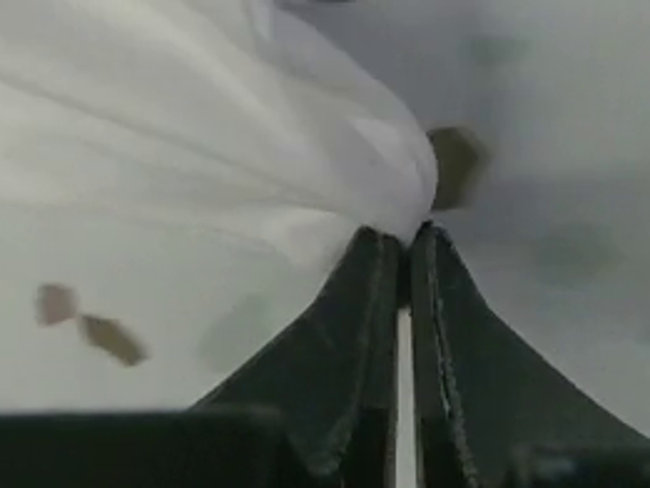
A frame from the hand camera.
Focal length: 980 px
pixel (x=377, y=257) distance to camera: 128 mm
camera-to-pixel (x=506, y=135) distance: 148 mm
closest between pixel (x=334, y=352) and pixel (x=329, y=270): pixel (x=334, y=352)
